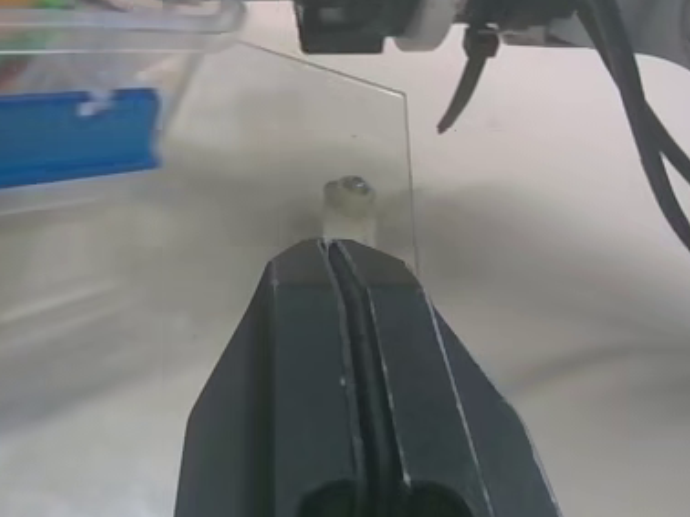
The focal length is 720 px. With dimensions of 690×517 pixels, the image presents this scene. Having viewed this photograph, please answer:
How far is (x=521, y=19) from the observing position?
0.812 ft

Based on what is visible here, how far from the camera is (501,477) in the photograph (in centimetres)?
6.3

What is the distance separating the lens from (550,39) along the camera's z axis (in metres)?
0.26

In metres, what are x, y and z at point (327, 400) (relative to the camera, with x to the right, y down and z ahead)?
(-0.002, 0.012, 0.064)

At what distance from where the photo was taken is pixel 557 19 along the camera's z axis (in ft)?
0.82

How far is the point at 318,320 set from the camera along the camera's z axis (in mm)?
72

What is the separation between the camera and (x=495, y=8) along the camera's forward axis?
24.4 cm

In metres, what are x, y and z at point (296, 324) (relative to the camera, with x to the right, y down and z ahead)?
(-0.005, 0.006, 0.071)

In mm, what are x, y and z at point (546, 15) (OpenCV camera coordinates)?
(68, -83, 247)

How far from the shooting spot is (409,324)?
0.07m

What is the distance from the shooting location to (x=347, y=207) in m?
0.30

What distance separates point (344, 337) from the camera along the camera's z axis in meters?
0.07

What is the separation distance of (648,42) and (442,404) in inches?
9.05
